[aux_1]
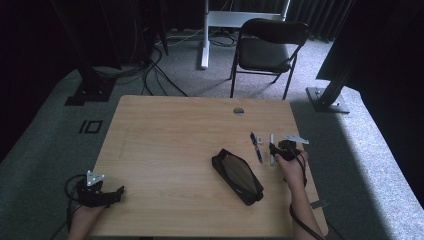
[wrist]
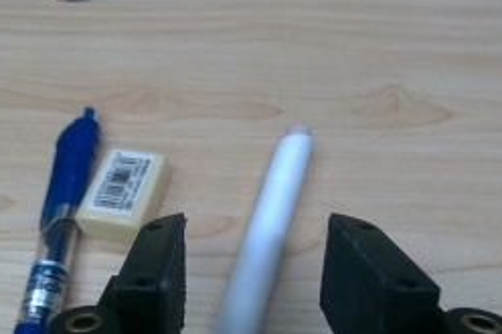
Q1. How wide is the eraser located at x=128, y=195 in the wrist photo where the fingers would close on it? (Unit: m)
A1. 0.025 m

